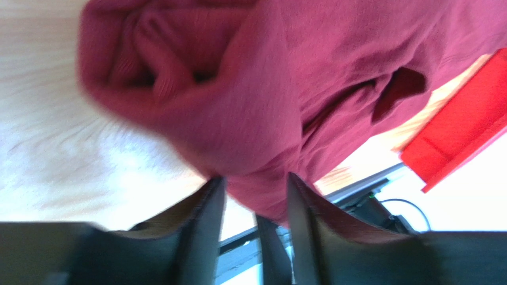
**Question:** Distance from the end of the fingers to the bunched cloth seen at x=238, y=118, please. A rough figure will do.
**Answer:** 5 centimeters

